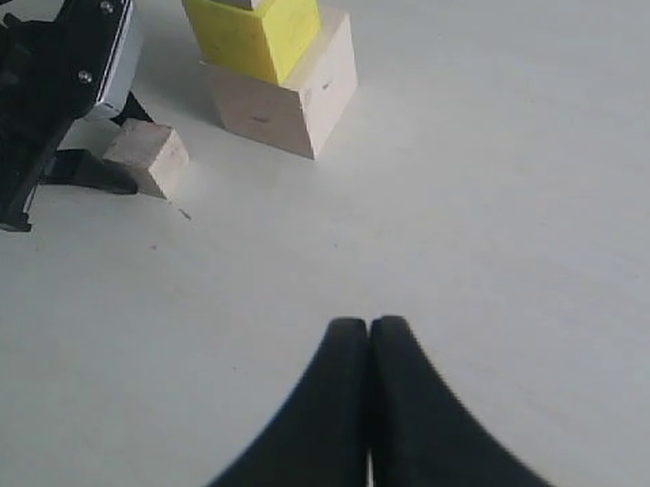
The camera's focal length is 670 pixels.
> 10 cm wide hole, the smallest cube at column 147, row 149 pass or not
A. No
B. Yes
B.
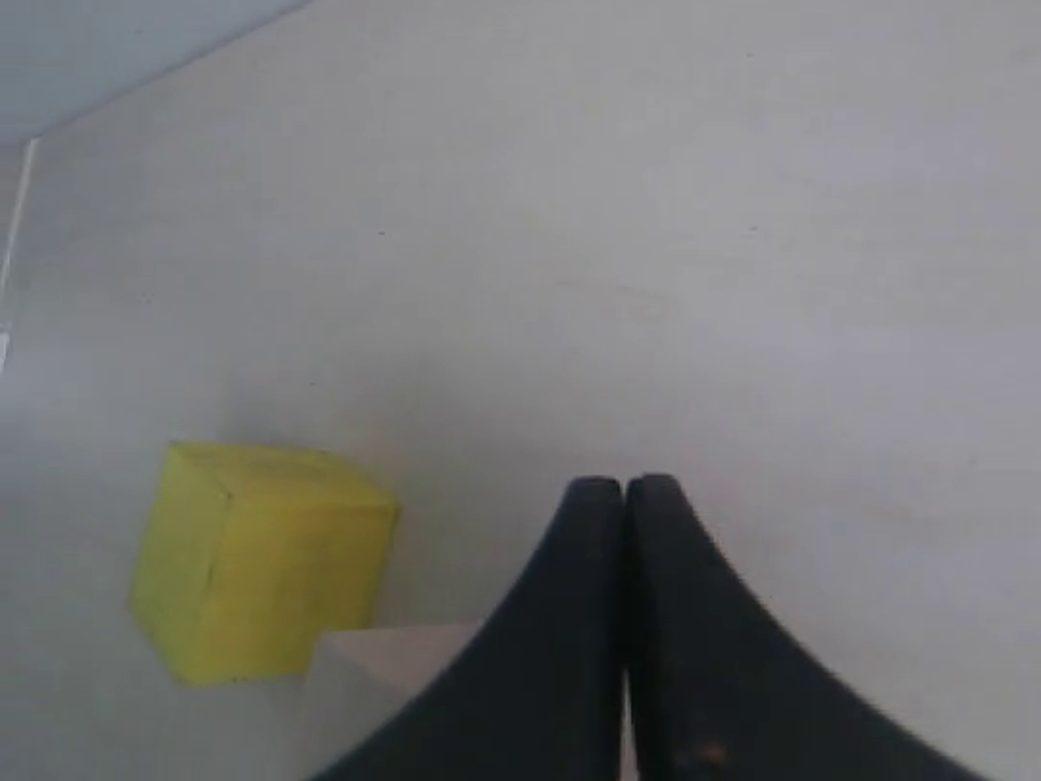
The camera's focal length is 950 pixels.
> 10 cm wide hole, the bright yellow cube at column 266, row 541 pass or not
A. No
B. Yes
B.
